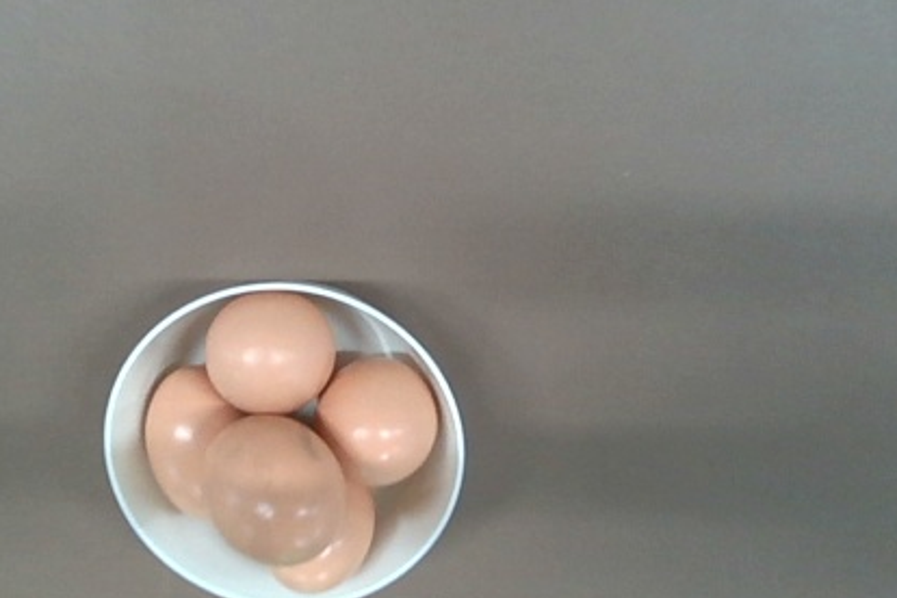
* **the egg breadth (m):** 0.041
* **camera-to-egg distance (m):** 0.261
